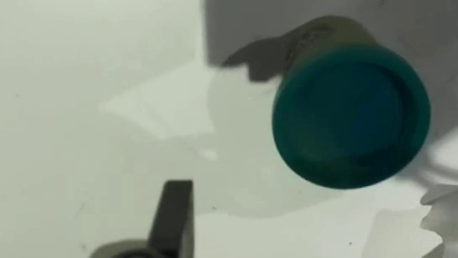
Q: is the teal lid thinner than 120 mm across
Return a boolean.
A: true
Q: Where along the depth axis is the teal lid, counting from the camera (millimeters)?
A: 199 mm
